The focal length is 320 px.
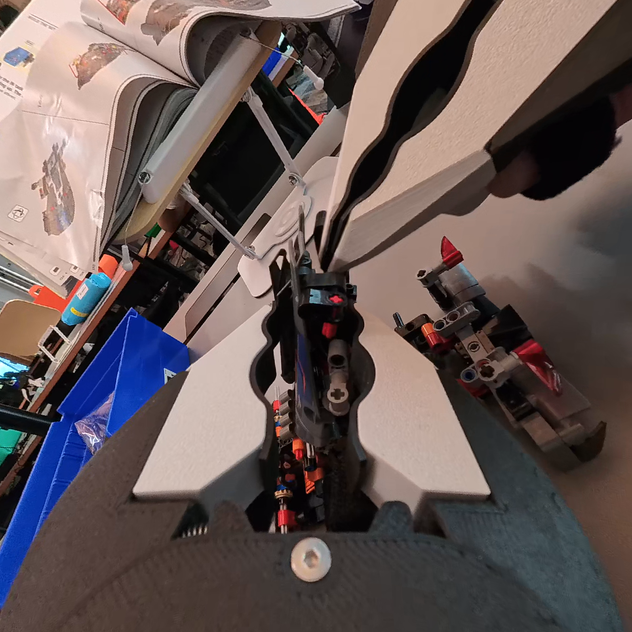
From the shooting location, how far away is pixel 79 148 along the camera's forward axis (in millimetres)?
312

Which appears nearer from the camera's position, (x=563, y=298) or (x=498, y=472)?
(x=498, y=472)

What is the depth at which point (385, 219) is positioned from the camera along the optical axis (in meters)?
0.111

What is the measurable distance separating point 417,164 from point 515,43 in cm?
3.4

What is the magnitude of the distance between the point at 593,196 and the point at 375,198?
16.3cm

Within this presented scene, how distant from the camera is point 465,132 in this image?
0.308 feet

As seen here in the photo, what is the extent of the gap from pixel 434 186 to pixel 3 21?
6.945 m

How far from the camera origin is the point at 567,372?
5.91 inches

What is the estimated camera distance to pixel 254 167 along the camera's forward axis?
1268 mm

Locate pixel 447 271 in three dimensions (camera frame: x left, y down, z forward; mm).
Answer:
(-71, -23, 174)

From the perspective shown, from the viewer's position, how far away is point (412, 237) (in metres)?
0.280

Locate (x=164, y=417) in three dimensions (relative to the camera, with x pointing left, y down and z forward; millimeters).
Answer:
(37, 25, 76)

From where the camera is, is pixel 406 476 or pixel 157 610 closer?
pixel 157 610

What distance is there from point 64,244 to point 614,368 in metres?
0.433

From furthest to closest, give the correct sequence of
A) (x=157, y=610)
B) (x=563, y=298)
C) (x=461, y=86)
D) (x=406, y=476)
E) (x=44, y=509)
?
1. (x=44, y=509)
2. (x=563, y=298)
3. (x=461, y=86)
4. (x=406, y=476)
5. (x=157, y=610)

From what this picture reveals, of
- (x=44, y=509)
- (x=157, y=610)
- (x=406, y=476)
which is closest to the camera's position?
(x=157, y=610)

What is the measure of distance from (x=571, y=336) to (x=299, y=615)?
0.577ft

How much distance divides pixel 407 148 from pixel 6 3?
723.0 cm

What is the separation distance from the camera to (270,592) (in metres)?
0.043

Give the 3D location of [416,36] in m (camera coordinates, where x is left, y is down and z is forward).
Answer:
(-0.031, -0.086, 0.106)

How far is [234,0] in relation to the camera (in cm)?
37.5

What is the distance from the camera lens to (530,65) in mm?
86

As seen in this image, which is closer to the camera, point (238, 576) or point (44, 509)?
point (238, 576)
